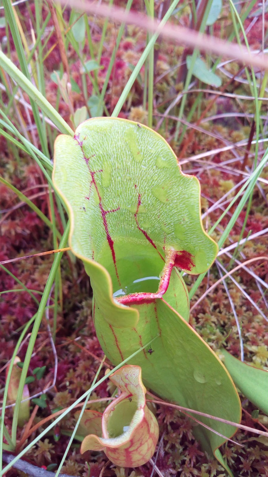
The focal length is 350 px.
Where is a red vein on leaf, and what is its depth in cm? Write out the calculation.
Pixel: (100, 204)
Opposite edges: (79, 134), (120, 285)
Size in pixels = √((120 − 79)² + (285 − 134)²) = 156 px
True size ≈ 5.9 cm
Distance = focal length × true size / size in pixels = 350 × 5.9 / 156 = 13.2 cm
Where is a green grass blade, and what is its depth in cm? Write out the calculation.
Pixel: (37, 326)
Opposite edges: (11, 437), (68, 221)
Size in pixels = √((68 − 11)² + (437 − 221)²) = 223 px
True size ≈ 10.0 cm
Distance = focal length × true size / size in pixels = 350 × 10.0 / 223 = 15.7 cm
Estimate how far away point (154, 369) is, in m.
0.148
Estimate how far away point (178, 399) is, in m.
0.159
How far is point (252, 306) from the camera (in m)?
0.229
